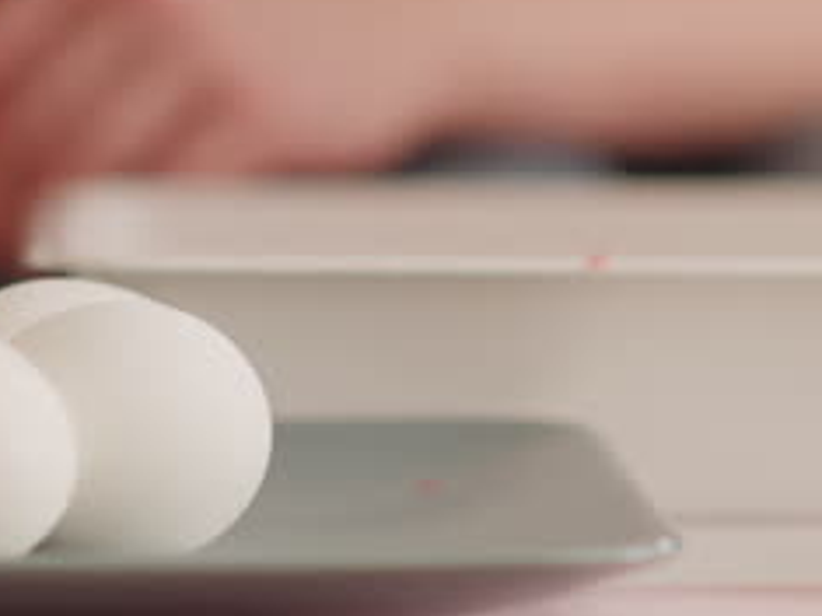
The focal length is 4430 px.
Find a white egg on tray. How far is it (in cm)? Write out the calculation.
Pixel: (152, 425)
Edges: (106, 302), (197, 547)
Apparent size = √((197 − 106)² + (547 − 302)²) = 261 px
True size ≈ 4.5 cm
Depth = focal length × true size ÷ apparent size = 4430 × 4.5 ÷ 261 = 76.4 cm
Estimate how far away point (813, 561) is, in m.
0.820
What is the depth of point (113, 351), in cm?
77.0
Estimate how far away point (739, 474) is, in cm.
83.3
